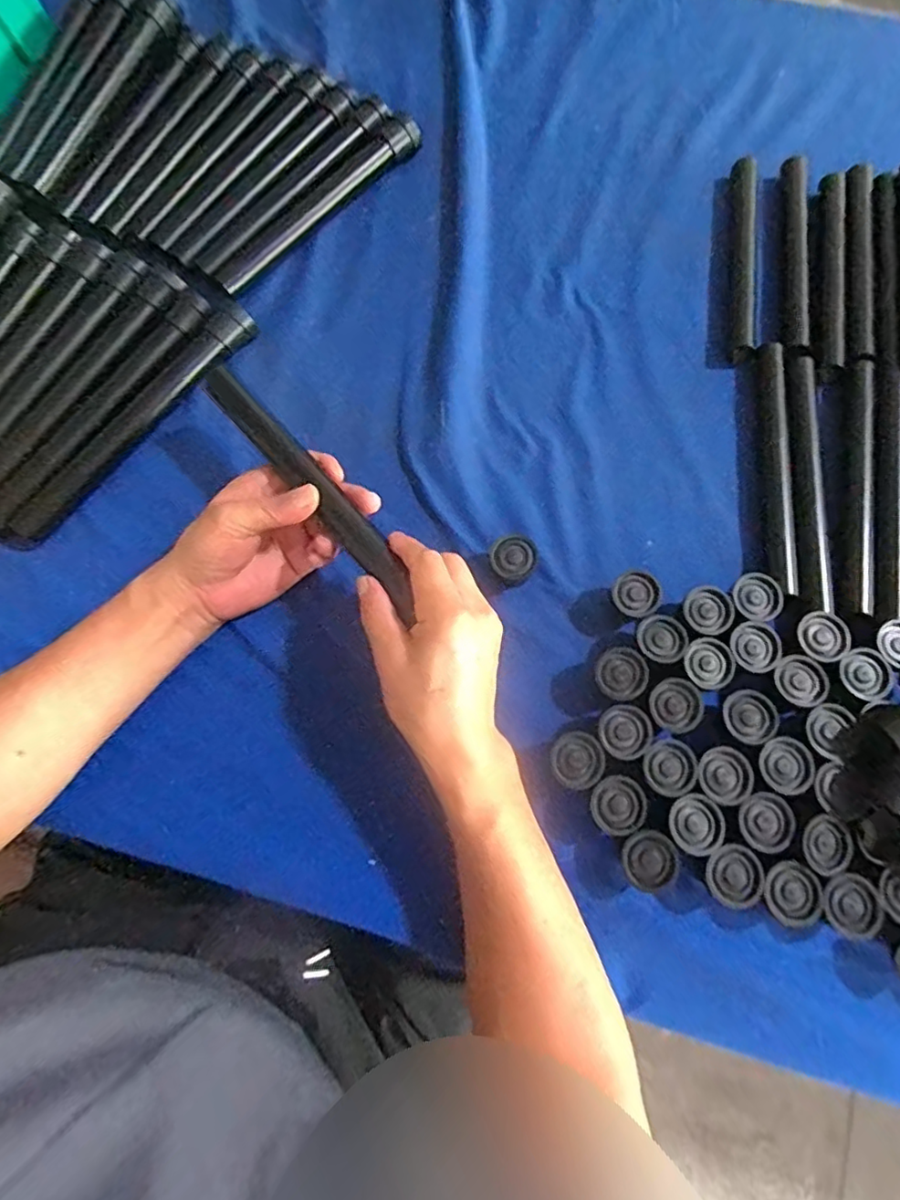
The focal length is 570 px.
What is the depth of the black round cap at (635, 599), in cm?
43.4
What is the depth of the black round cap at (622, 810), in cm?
38.7
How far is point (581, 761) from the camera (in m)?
0.38
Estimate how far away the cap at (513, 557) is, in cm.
43.8
